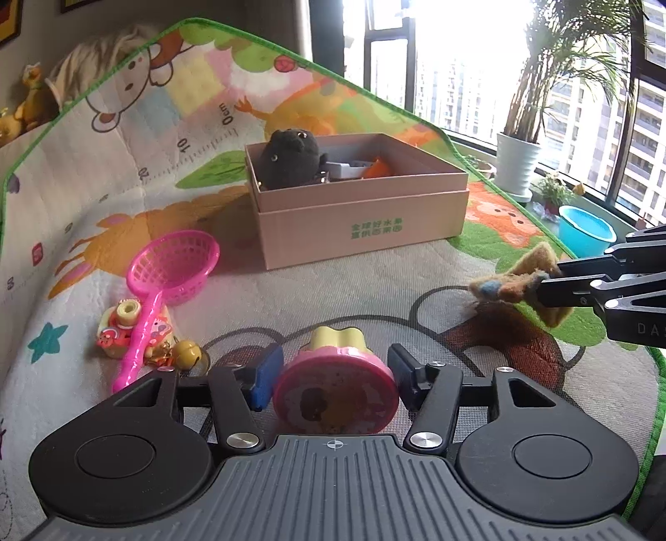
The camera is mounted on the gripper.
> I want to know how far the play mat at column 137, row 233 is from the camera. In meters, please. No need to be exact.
0.31 m
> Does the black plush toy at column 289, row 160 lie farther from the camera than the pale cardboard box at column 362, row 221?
yep
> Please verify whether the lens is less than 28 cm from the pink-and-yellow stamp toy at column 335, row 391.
yep
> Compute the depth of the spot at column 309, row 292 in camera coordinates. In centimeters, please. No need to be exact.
24 cm
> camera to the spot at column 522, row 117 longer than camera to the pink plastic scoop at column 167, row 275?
yep
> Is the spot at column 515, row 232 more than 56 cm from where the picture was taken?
nope
